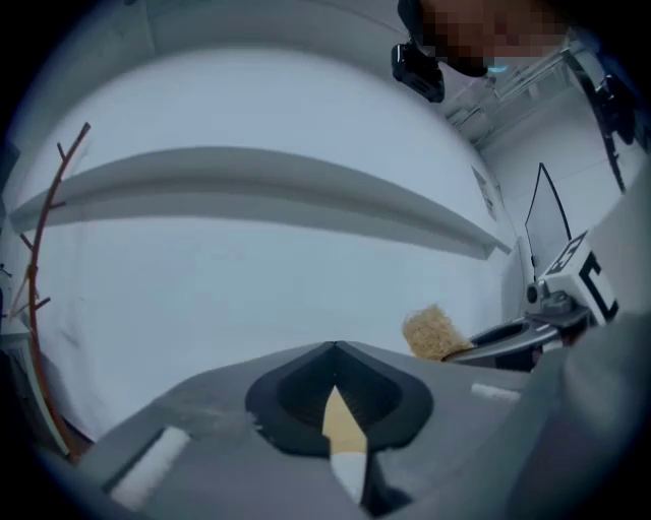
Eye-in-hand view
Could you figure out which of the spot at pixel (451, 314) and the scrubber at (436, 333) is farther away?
spot at pixel (451, 314)
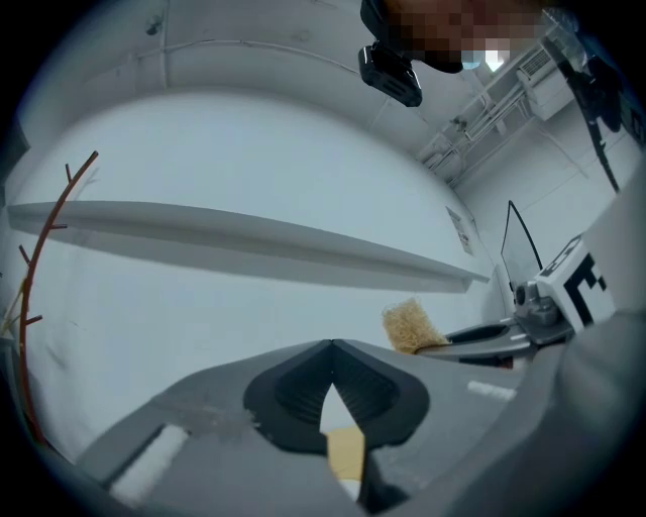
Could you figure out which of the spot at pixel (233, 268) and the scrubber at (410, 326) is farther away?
spot at pixel (233, 268)
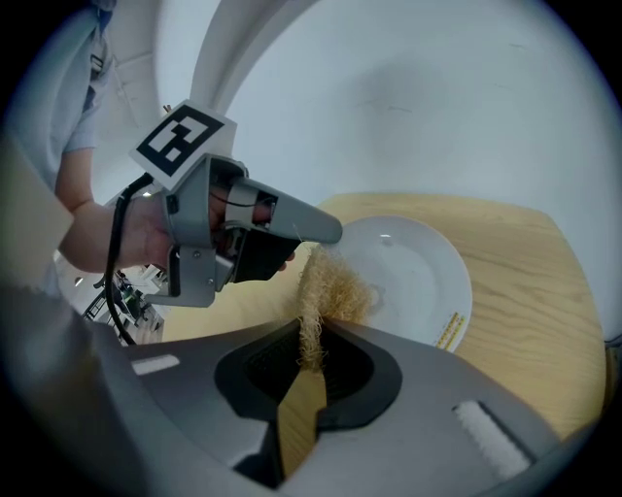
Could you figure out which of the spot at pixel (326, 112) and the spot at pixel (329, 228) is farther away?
spot at pixel (326, 112)
